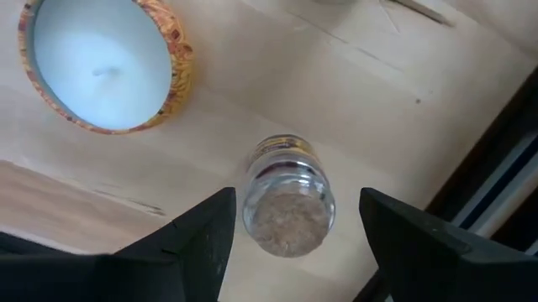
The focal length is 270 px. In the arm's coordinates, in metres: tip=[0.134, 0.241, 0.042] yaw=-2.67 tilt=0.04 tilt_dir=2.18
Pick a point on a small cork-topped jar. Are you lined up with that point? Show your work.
Small cork-topped jar: pixel (288, 208)
Where the gripper would land: (299, 198)
Offset right in the image ≈ -0.005 m
Offset up in the image ≈ 0.001 m
Image right, in the arm's axes = (cos(yaw), sin(yaw)) = (cos(-2.67), sin(-2.67)) = (-0.891, -0.454)
Image up, in the arm's axes = (-sin(yaw), cos(yaw)) = (0.454, -0.891)
Move = offset right × image right + offset up × image up = -0.005 × (-0.891, -0.454) + 0.001 × (0.454, -0.891) = (0.005, 0.001) m
New position = tip + move = (0.134, 0.241) + (0.005, 0.001) = (0.139, 0.242) m
Distance to move = √(0.005² + 0.001²) = 0.005 m
Lined up (within 0.02 m)? 0.005 < 0.02, so yes
